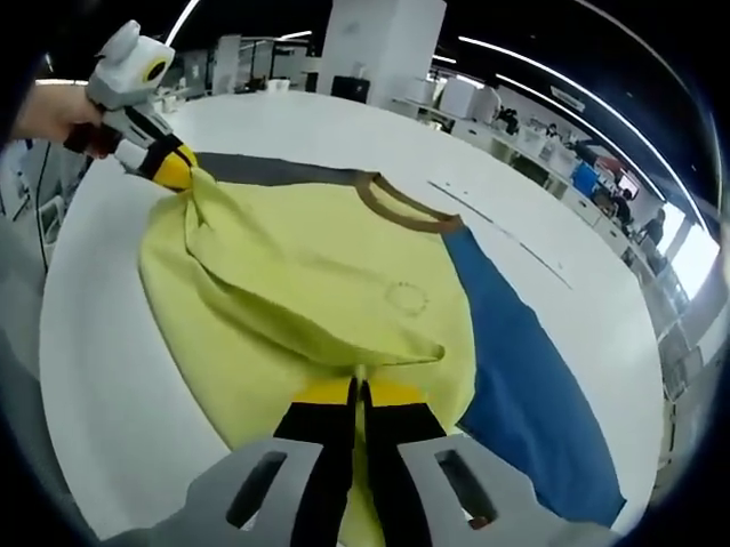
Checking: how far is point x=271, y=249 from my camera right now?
178 mm.
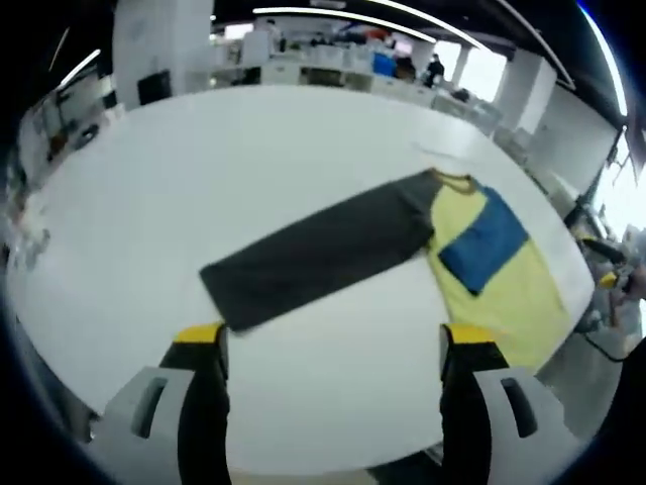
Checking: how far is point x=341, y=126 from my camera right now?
509 mm.
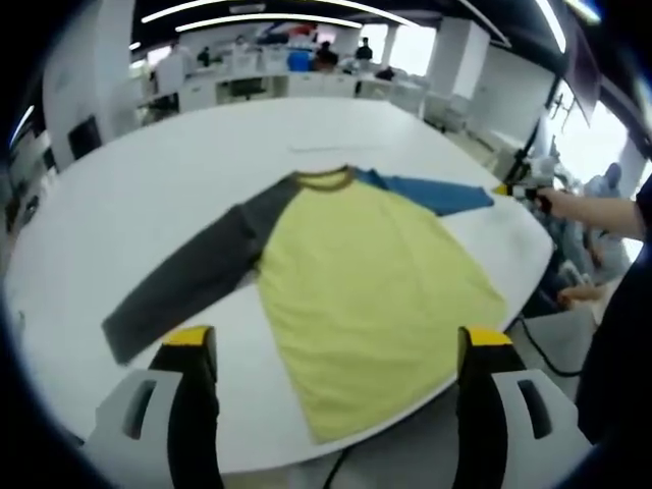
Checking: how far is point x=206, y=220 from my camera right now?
327 mm.
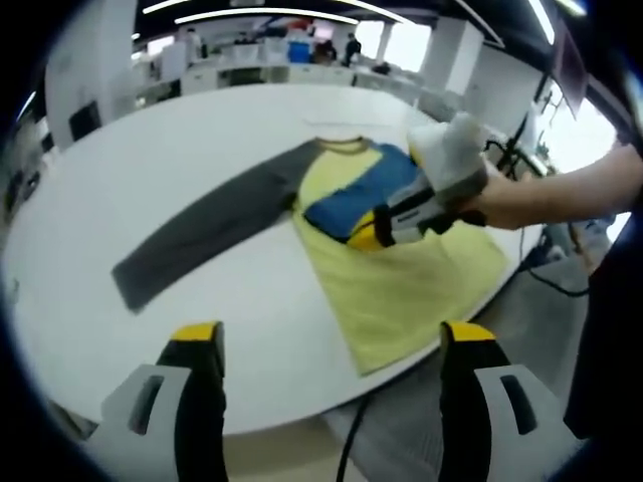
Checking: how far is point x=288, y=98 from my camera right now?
681 mm.
